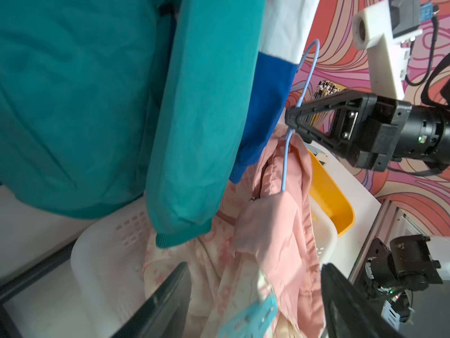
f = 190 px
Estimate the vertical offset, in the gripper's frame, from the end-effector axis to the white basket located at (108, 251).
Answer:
The gripper should go 12.3cm down.
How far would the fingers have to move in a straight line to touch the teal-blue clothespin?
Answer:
The fingertips are 9.3cm from the teal-blue clothespin.
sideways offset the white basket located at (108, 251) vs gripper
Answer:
Looks like 19.5cm left.
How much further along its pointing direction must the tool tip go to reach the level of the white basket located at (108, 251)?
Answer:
11.6cm ahead.
